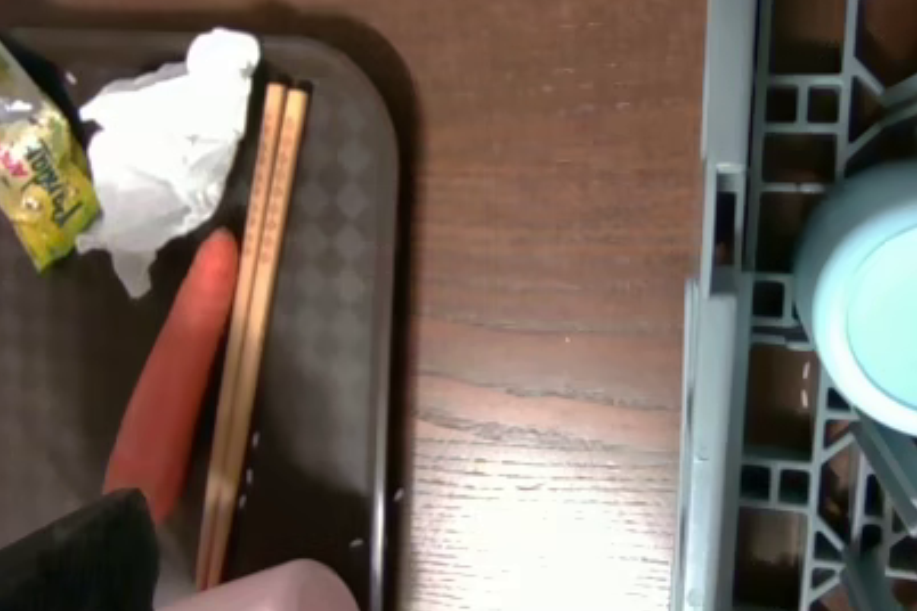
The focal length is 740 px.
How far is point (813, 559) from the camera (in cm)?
26.3
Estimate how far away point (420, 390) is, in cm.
30.9
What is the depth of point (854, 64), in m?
0.239
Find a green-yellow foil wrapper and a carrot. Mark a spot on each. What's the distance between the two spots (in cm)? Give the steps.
Green-yellow foil wrapper: pixel (17, 149), depth ≈ 32.5 cm
Carrot: pixel (158, 425), depth ≈ 30.9 cm
Gap in the image plane ≈ 13.9 cm
Depth gap = 32.5 - 30.9 = 1.6 cm
Total distance = sqrt(gap in the image plane^2 + depth gap^2) = sqrt(13.9^2 + 1.6^2) = 14.0 cm
